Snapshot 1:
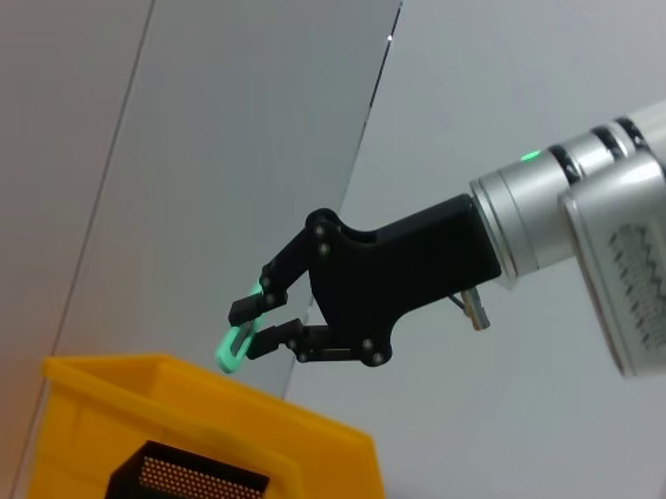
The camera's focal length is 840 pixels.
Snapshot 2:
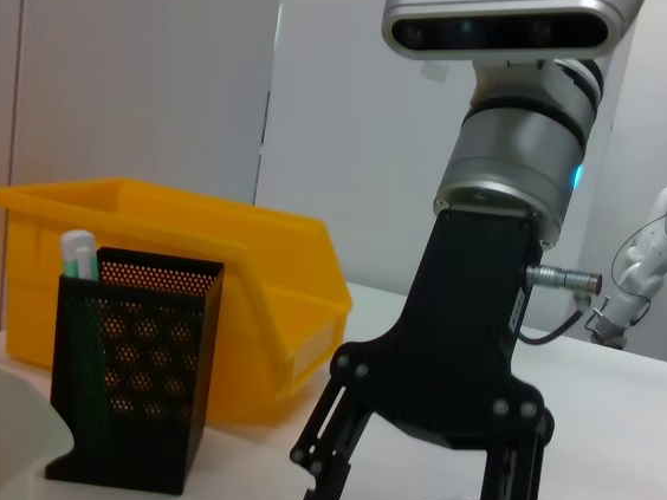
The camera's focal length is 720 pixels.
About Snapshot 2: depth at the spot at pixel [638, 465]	50 centimetres
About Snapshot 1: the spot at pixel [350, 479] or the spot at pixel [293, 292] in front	The spot at pixel [350, 479]
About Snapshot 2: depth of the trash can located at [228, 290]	43 centimetres
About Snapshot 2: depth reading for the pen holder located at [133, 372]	36 centimetres
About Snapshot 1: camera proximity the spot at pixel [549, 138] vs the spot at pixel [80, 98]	The spot at pixel [80, 98]
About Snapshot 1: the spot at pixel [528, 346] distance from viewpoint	88 centimetres
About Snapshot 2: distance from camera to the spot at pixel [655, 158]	236 centimetres
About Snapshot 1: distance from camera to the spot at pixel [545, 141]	89 centimetres
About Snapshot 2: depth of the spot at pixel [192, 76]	73 centimetres
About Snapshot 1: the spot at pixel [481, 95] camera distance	92 centimetres
